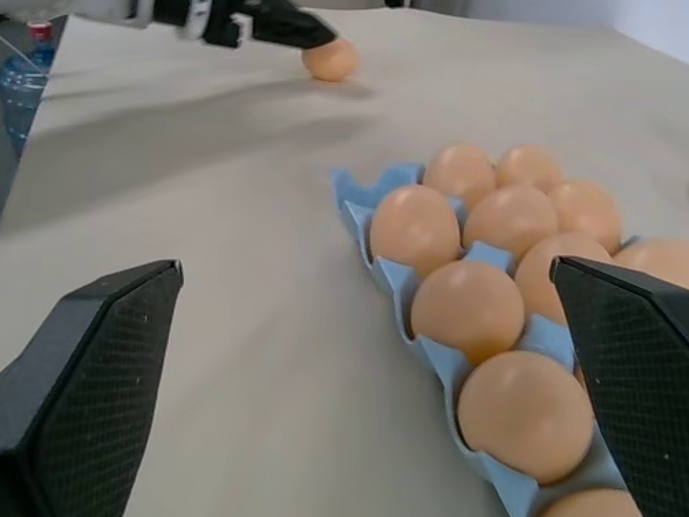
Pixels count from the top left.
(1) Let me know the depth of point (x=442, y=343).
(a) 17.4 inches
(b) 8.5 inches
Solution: b
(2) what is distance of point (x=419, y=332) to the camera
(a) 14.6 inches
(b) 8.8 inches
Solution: b
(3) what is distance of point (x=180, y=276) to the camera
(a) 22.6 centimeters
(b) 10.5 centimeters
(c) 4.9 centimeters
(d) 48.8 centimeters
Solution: b
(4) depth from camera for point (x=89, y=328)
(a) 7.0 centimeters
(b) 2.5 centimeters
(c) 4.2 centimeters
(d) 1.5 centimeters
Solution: a
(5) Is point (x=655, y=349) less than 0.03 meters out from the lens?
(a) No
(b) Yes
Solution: a
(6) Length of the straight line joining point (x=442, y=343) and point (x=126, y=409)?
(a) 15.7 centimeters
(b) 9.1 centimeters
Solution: a
